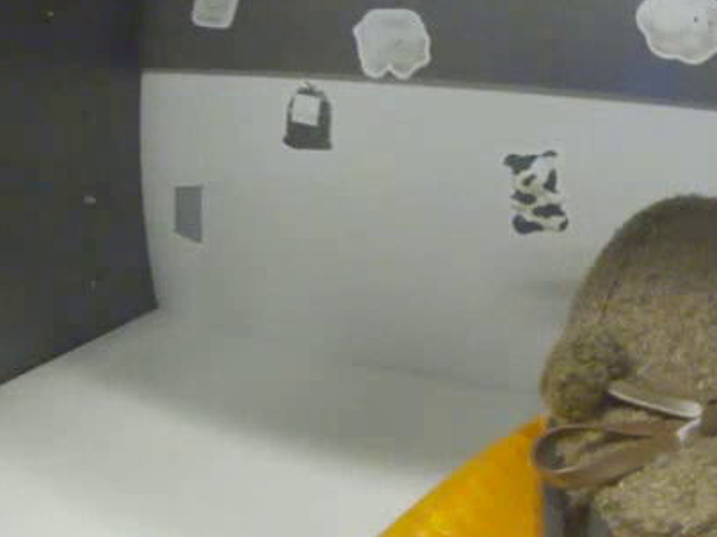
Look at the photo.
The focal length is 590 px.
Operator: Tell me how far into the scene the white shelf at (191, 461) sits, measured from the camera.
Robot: 27.2 centimetres
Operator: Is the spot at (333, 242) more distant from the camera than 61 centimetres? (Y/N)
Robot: N
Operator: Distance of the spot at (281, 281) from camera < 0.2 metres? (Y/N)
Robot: N
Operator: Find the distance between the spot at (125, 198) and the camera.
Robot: 39.1 centimetres
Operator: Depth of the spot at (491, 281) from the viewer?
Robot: 30.5 centimetres
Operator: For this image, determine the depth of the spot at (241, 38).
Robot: 32.0 centimetres
